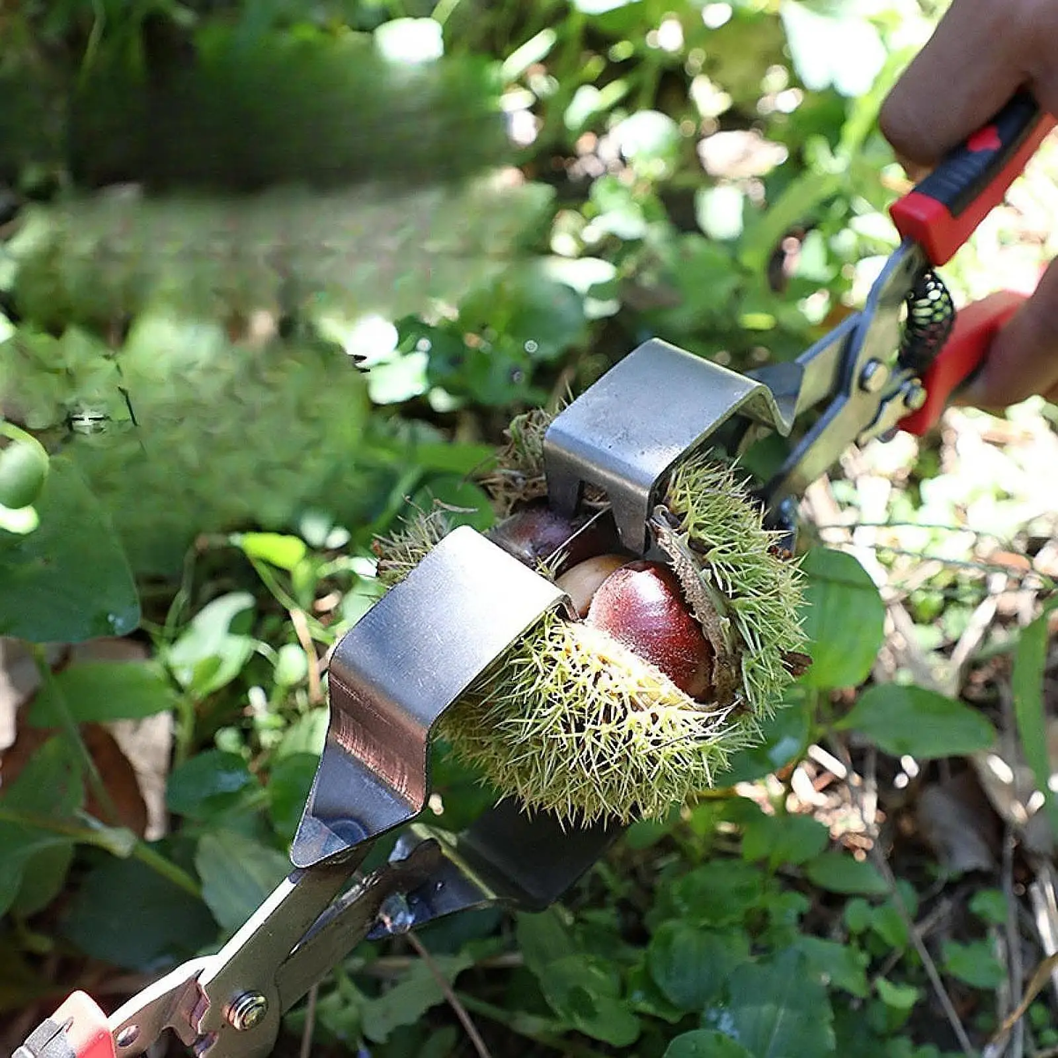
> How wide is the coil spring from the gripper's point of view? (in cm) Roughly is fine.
~1 centimeter
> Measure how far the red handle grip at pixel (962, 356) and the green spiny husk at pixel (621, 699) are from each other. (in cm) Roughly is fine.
~19 centimeters
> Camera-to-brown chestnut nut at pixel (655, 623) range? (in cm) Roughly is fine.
~34 centimeters
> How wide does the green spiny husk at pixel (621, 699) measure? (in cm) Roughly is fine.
~7 centimeters
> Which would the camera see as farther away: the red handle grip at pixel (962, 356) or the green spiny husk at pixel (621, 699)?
the red handle grip
